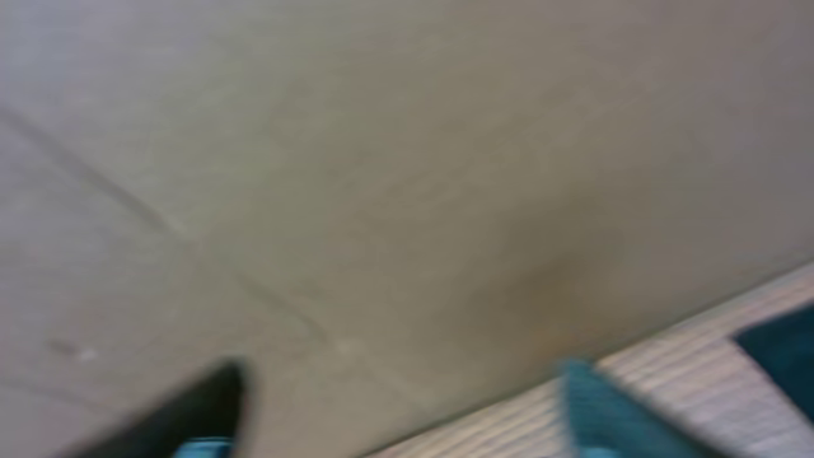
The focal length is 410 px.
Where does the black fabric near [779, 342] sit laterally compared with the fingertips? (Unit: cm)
23.3cm right.
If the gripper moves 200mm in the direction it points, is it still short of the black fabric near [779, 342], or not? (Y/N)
N.
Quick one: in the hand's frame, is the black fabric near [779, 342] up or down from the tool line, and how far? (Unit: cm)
10.0cm down.
